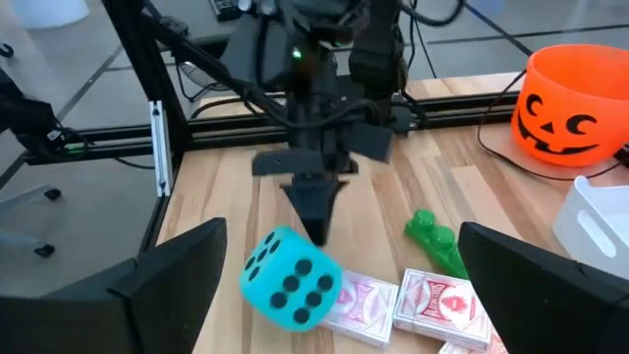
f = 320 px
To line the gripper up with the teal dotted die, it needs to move 3 cm left.
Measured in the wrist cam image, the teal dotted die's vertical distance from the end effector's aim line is 13 cm down.
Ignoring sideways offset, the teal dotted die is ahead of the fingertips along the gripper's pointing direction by 15 cm.
